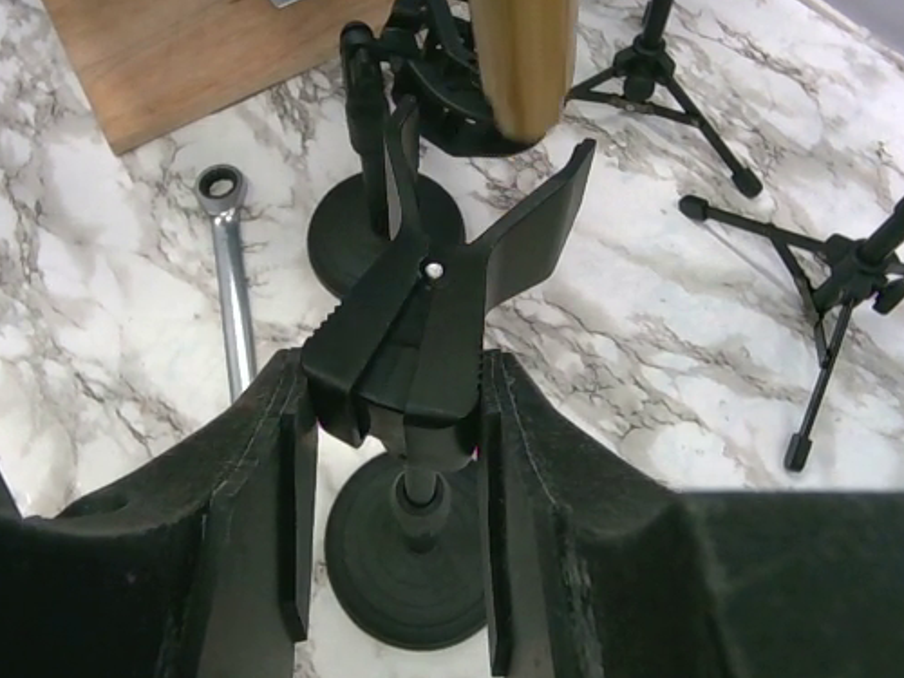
If a visual-servo error is the wrench at 221,187's pixel position minus the small tripod at 868,270's, does the x part of that error point left or right?
left
After rotating the frame by 180°, which direction from the small tripod at 868,270, left or right, would you look to find the wrench at 221,187?
right
